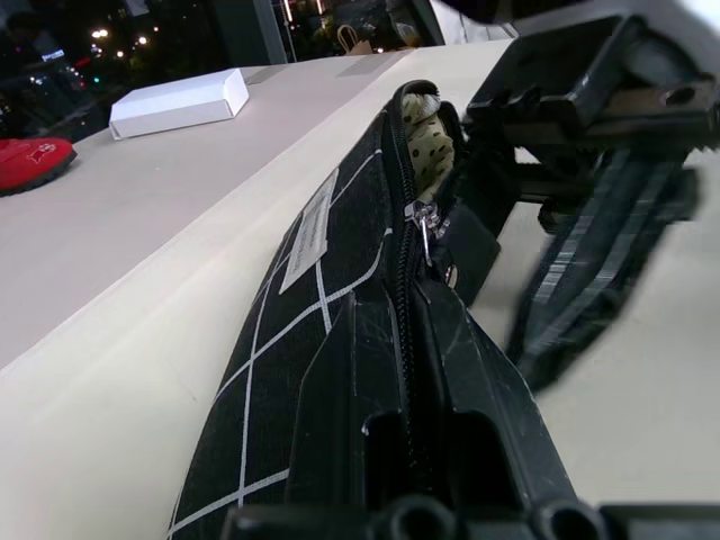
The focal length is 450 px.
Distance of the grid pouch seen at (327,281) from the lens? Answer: 0.129 m.
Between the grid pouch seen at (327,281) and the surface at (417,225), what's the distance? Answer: 0.034 m.
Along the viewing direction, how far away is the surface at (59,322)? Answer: 0.278 m.
